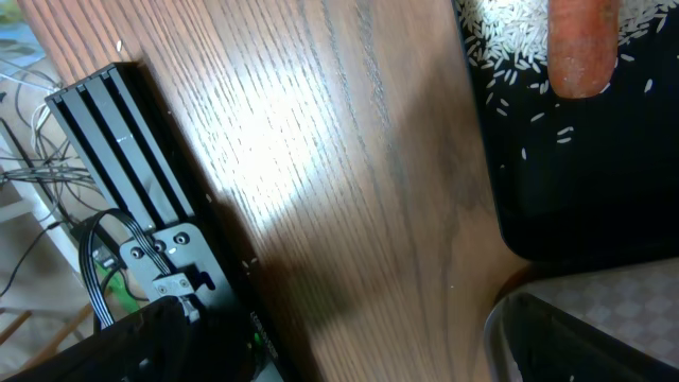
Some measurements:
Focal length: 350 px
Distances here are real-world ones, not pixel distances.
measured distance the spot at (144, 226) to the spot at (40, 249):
59 inches.
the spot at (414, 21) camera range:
7 inches.
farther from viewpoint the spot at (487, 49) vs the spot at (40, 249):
The spot at (40, 249).
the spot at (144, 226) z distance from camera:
9 inches.
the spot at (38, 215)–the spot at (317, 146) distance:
60 inches.
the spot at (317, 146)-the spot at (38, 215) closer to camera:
The spot at (317, 146).
